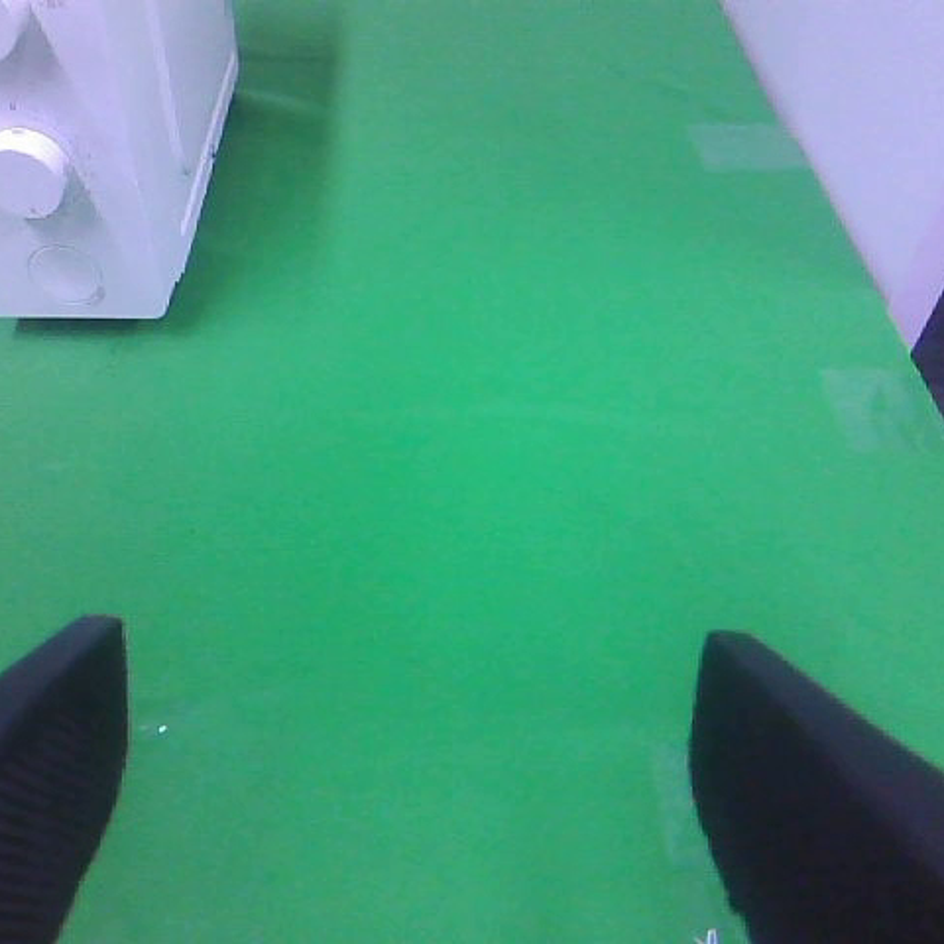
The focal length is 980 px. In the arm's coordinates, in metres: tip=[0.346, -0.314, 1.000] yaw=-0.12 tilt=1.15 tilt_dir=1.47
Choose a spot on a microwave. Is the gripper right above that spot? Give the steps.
Microwave: pixel (109, 136)
Spot straight below the gripper: below the picture
Error right in the picture ~ -0.138 m
Error up in the picture ~ 0.341 m
Picture right, in the arm's axes = (cos(yaw), sin(yaw)) = (cos(-0.12), sin(-0.12)) = (0.993, -0.120)
Picture up, in the arm's axes = (-sin(yaw), cos(yaw)) = (0.120, 0.993)
Move = error right * picture right + error up * picture up = -0.138 * (0.993, -0.120) + 0.341 * (0.120, 0.993) = (-0.096, 0.355) m
New position = tip + move = (0.346, -0.314) + (-0.096, 0.355) = (0.250, 0.041) m
Length of the move = sqrt((-0.096)**2 + 0.355**2) = 0.368 m
Lined up (within 0.02 m)? 0.368 >= 0.02, so no
